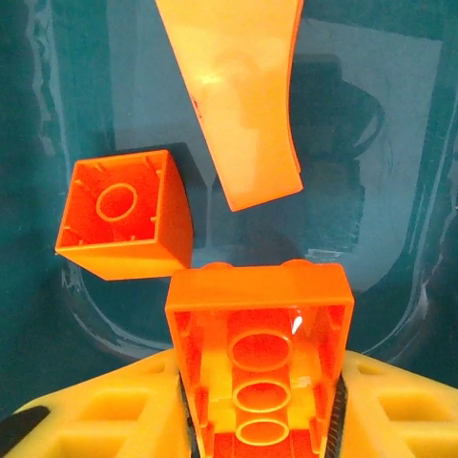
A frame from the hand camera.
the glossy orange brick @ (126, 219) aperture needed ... 3.9 centimeters.
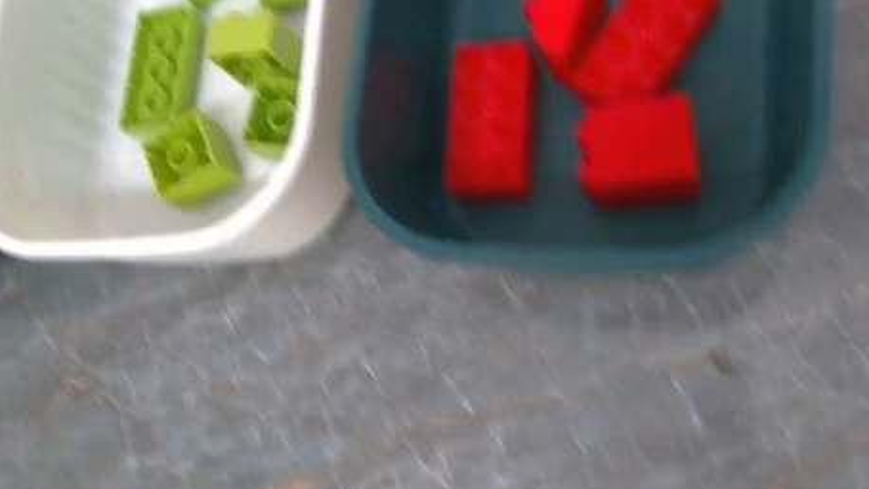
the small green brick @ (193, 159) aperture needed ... 3.8 centimeters.
